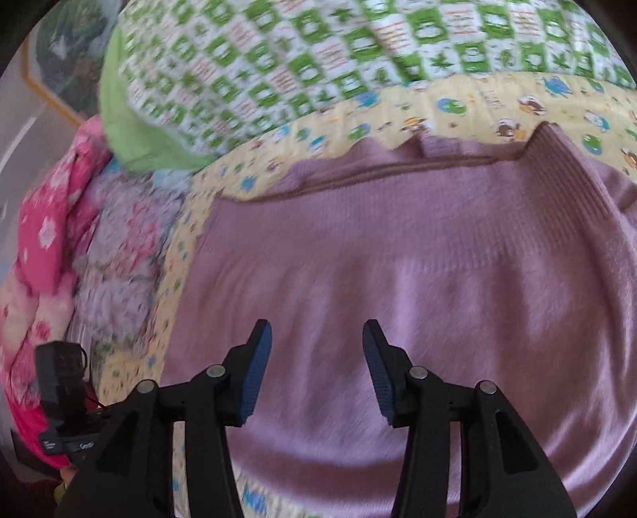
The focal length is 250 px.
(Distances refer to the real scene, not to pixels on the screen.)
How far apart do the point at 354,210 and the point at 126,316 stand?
527 mm

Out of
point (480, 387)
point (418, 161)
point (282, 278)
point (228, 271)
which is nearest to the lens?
point (480, 387)

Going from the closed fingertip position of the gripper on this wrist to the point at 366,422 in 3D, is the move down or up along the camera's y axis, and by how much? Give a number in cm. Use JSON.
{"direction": "down", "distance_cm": 6.2}

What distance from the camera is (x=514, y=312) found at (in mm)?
104

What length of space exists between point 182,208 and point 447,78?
1.816ft

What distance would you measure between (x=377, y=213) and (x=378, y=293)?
0.198 ft

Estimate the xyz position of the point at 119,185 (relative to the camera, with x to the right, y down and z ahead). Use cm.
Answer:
(-51.4, -20.5, 46.1)

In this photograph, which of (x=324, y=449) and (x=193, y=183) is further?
(x=193, y=183)

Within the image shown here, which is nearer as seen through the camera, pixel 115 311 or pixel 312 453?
pixel 312 453

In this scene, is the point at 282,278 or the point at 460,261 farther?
the point at 282,278

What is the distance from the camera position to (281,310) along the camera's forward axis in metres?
0.20

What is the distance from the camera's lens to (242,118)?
33.1 cm

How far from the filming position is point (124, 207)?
445 mm

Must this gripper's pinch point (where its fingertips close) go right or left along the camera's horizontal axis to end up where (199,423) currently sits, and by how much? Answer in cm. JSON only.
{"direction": "left", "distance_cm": 3.4}

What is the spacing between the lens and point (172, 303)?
396 mm

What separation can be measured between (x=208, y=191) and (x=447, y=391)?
18.49 inches

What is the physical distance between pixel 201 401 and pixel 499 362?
0.474 feet

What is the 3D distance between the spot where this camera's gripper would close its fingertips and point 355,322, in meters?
0.04

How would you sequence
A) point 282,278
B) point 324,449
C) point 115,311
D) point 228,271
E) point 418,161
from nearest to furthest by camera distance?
point 324,449, point 418,161, point 282,278, point 228,271, point 115,311

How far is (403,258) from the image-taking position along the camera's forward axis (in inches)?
6.18

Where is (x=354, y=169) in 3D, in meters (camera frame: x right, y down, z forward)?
(0.033, -0.082, 0.200)

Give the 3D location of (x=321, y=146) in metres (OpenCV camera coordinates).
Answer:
(0.006, -0.137, 0.263)

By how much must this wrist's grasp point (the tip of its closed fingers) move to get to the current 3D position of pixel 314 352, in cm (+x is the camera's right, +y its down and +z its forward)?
(-0.3, 2.6, 3.6)

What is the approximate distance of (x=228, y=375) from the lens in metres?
0.08

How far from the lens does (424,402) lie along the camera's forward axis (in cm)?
6.2

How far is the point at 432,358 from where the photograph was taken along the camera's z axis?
4.97 inches

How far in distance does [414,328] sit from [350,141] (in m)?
0.20
